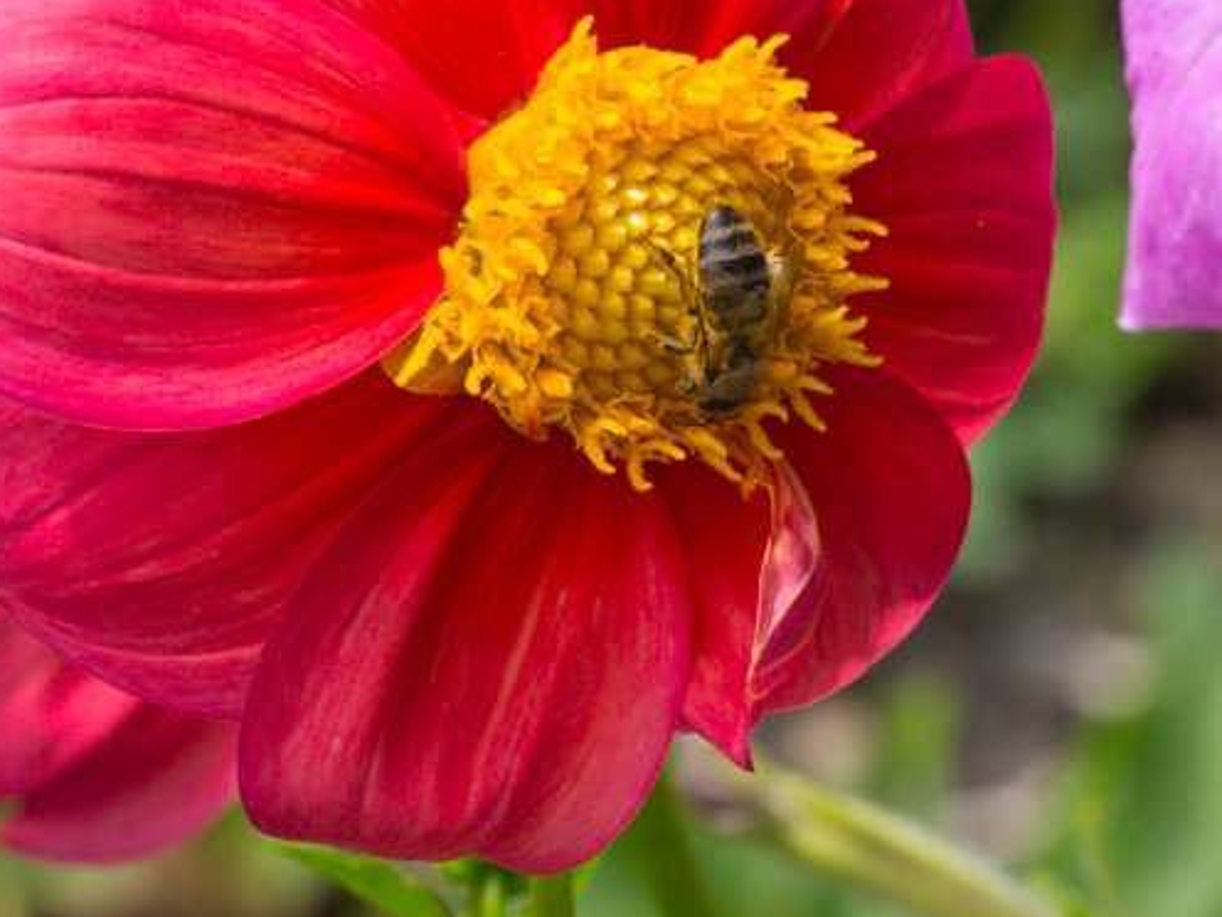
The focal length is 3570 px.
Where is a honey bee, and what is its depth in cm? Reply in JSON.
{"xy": [730, 309], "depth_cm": 21.0}
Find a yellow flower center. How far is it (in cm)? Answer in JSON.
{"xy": [654, 260], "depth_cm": 21.2}
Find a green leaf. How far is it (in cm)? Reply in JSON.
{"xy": [422, 915], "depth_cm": 21.7}
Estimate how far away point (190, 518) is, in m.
0.21
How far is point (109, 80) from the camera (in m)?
0.20
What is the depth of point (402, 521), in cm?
20.9
